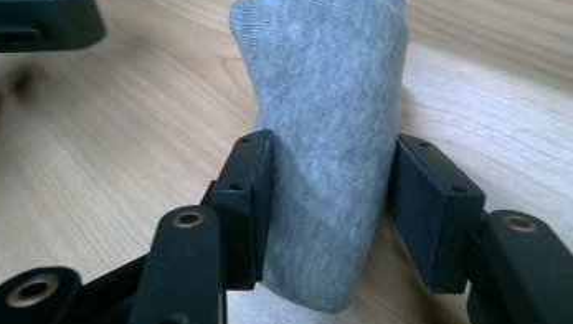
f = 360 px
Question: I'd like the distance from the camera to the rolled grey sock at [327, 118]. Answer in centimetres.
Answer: Roughly 8.3 cm

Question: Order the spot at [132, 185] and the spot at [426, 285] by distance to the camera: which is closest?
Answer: The spot at [426, 285]

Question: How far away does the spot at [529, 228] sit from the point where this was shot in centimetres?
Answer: Roughly 6.1 cm

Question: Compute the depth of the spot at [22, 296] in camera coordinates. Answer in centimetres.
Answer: Roughly 5.4 cm

